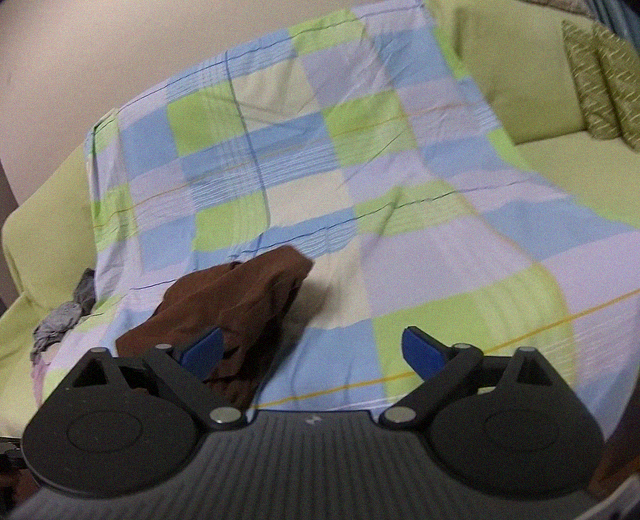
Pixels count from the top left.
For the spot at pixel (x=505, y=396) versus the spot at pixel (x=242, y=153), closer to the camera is the spot at pixel (x=505, y=396).
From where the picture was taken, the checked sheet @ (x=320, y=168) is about 59.8cm away.
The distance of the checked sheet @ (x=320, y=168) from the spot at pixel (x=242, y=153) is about 18.1cm.
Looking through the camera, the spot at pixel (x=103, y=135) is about 63.9cm away.
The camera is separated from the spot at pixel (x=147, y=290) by 49.0cm.
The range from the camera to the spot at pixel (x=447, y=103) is 51.3cm.
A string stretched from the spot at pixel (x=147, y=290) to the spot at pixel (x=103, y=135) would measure 52.4cm.
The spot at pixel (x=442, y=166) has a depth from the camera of 50.5cm.
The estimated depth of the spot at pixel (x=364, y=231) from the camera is 39.7cm.
